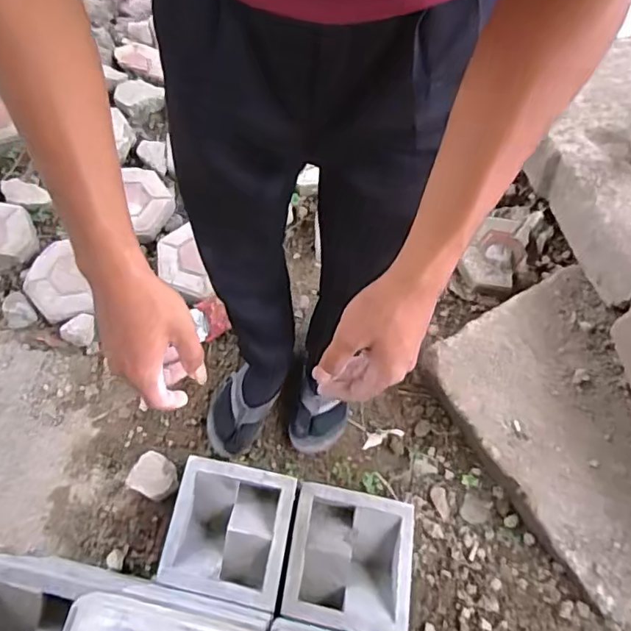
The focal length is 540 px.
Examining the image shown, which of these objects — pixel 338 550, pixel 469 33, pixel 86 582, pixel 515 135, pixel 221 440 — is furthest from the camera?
pixel 221 440

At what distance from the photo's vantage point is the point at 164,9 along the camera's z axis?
49.3 cm

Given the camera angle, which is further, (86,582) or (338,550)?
(338,550)

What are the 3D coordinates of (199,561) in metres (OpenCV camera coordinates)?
(-0.198, 0.404, 0.955)

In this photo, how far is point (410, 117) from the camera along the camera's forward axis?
509 millimetres

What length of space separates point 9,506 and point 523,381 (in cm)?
100.4

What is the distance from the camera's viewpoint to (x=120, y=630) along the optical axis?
22.25 inches

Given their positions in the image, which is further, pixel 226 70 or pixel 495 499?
pixel 495 499

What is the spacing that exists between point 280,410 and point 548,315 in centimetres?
59.2

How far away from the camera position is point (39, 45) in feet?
1.065

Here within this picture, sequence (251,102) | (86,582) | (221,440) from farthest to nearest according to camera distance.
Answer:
(221,440)
(86,582)
(251,102)

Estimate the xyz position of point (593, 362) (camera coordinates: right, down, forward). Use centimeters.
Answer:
(53.6, 8.0, 111.7)

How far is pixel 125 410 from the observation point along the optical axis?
3.672 ft

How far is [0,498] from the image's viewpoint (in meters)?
1.028

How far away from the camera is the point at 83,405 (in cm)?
111.3

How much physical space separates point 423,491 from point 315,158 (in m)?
0.750

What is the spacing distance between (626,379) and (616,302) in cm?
14.4

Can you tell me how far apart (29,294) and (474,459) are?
986 millimetres

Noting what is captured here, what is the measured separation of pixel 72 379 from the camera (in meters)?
1.126

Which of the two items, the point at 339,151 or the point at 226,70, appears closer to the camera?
the point at 226,70

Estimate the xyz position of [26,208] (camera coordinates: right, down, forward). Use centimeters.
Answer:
(-71.4, -26.6, 125.0)

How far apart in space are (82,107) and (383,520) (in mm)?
851

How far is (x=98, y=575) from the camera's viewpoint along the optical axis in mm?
785
